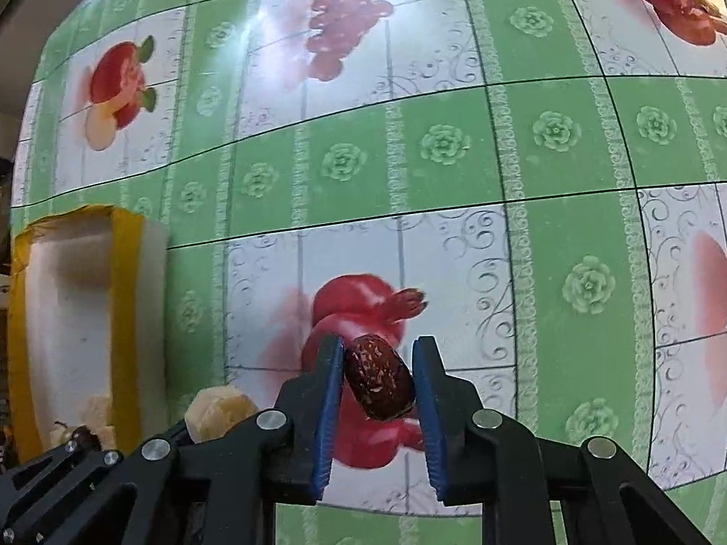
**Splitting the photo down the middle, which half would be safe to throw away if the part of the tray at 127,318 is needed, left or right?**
right

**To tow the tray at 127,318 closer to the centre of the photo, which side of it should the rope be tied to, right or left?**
right

